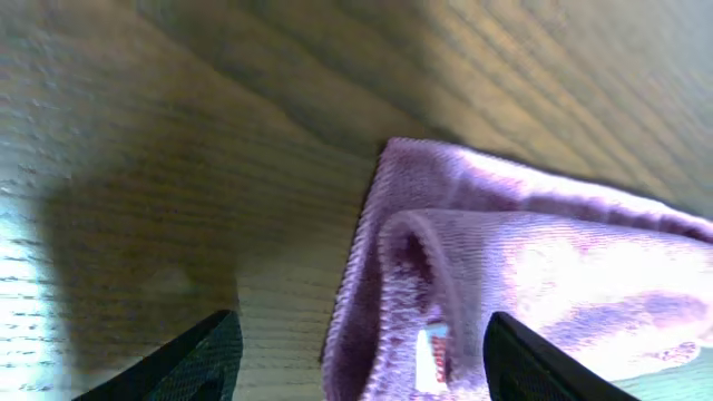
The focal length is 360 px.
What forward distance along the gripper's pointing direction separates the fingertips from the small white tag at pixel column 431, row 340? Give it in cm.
1.3 centimetres
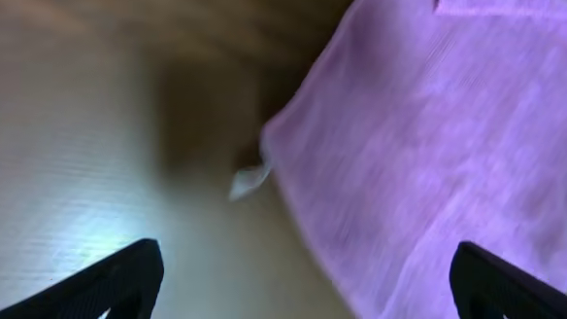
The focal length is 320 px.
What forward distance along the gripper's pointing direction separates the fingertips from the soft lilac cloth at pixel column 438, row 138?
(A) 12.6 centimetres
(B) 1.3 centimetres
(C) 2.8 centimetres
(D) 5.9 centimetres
(A)
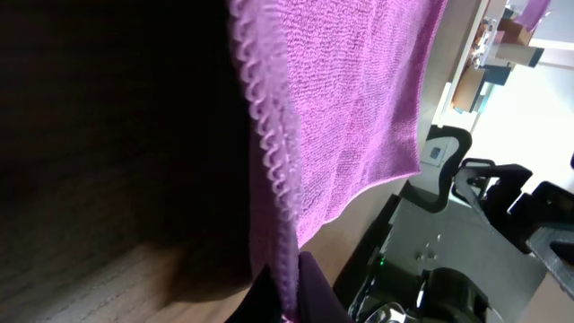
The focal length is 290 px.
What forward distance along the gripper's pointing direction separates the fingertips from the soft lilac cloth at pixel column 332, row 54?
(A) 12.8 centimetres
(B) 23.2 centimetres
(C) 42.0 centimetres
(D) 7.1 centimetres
(D)
